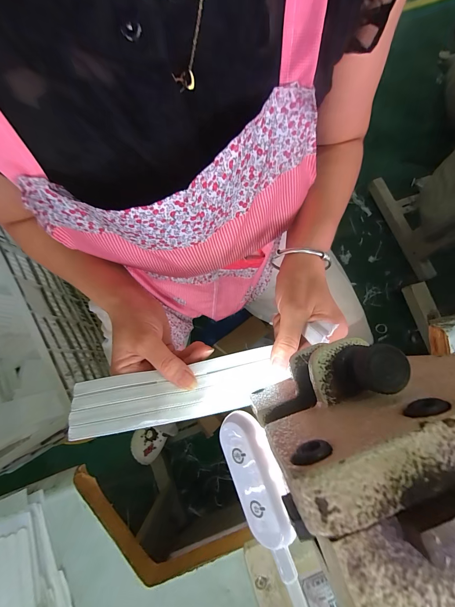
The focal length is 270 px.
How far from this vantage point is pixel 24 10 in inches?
5.65

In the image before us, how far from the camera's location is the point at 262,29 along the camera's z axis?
0.175 metres

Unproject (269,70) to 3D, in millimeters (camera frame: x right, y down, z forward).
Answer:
(29, -165, 189)

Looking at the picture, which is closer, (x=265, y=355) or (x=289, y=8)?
(x=289, y=8)

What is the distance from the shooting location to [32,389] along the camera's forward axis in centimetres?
78.4

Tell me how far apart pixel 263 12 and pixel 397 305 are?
1.227 meters

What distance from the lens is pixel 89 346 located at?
0.737 m

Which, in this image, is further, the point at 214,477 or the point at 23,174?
the point at 214,477

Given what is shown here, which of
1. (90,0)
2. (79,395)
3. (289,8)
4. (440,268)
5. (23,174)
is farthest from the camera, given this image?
(440,268)

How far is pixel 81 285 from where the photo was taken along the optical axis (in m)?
0.315

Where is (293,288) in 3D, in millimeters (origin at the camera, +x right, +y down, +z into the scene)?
(62, -14, 253)

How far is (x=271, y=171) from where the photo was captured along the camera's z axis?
0.805 feet

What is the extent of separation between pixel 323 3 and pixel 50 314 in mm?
719

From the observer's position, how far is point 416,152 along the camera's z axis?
4.878 ft

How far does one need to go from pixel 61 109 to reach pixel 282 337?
23.7 centimetres

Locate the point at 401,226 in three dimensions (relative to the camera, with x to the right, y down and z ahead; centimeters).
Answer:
(76.4, -33.8, 117.7)

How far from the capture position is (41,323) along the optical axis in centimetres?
59.0

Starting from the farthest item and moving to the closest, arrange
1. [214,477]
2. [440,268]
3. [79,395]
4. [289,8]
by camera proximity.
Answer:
[440,268] → [214,477] → [79,395] → [289,8]

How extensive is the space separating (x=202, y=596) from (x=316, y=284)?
1.363 feet

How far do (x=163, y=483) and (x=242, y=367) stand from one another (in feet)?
3.006

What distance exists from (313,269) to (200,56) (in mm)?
189

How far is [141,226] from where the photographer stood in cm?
20.8
